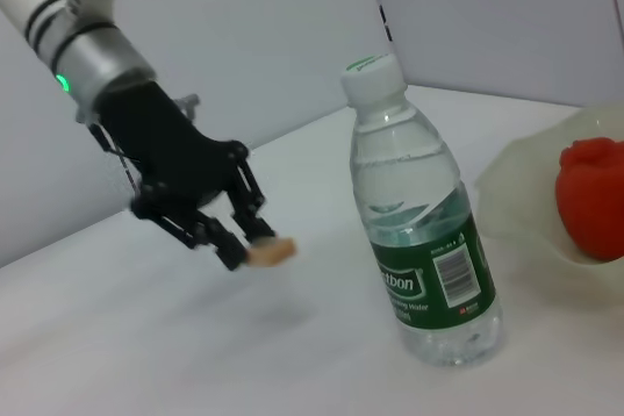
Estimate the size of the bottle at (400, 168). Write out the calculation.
Real span: about 18.2 cm
Opposite edges: (363, 59), (468, 363)
Span in pixels = sqrt((468 - 363)^2 + (363 - 59)^2) = 322 px
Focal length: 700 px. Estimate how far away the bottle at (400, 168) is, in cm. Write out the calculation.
Depth = focal length * real span / span in pixels = 700 * 18.2 / 322 = 39.6 cm
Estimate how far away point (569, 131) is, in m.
0.511
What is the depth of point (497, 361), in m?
0.395
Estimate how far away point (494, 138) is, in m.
0.693
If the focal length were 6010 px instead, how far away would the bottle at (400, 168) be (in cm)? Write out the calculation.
Depth = focal length * real span / span in pixels = 6010 * 18.2 / 322 = 339.7 cm
